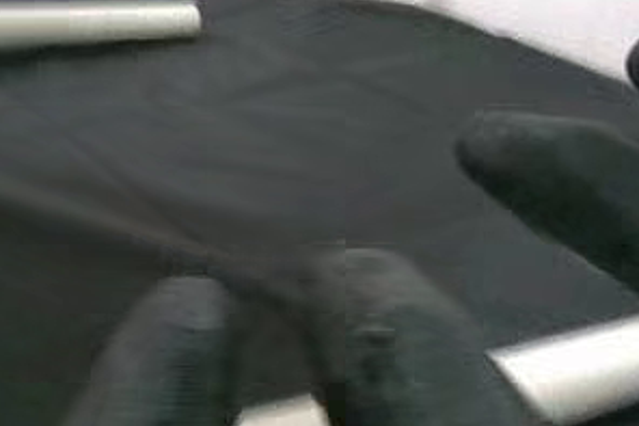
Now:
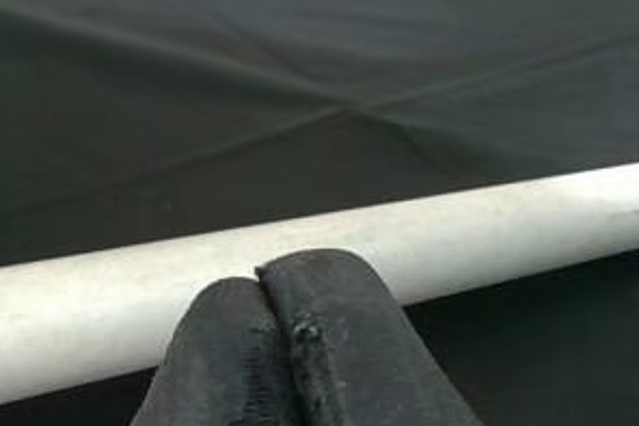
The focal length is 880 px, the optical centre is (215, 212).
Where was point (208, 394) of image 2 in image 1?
on the gripper
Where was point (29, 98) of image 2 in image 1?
out of view
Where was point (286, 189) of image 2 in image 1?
hidden
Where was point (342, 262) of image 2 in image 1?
on the gripper
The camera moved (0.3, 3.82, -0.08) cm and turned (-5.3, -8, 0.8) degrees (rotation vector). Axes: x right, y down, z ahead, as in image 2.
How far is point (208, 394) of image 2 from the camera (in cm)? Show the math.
Match in image 1: it moves with the camera, so can't triangulate
Depth ~ 7.0 cm
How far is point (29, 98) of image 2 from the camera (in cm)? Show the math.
Match in image 1: out of view, so can't triangulate
Depth ~ 40.7 cm
